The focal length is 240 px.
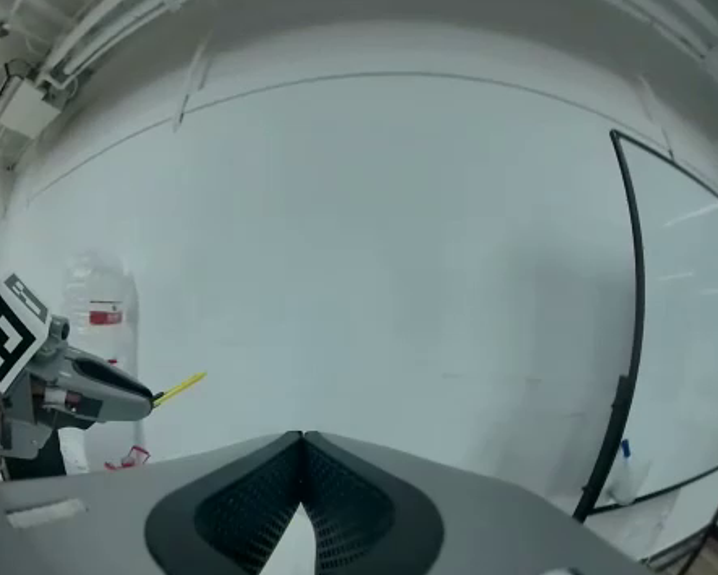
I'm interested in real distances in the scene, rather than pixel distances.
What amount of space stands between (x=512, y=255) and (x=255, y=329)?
0.836 meters

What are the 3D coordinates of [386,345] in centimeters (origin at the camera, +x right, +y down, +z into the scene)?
(8.3, 16.7, 70.4)

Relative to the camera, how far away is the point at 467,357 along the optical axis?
0.679m

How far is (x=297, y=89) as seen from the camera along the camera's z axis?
85.4cm

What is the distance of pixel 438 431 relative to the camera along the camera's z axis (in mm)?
655

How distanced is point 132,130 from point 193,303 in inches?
50.32

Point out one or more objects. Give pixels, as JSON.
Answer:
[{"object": "knife", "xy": [177, 386]}]

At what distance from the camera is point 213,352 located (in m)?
0.750

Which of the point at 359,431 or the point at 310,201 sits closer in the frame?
the point at 359,431

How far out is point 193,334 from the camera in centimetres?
76.7

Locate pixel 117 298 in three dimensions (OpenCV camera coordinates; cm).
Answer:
(-100.9, 2.0, 73.1)

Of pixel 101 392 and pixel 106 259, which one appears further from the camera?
pixel 106 259

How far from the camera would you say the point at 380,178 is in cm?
77.0

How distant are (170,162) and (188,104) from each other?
360 mm

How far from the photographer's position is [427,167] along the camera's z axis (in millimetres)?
760

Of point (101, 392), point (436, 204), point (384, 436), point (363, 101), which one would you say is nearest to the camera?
point (101, 392)

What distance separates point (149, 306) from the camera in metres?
0.805

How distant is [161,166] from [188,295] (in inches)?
27.75
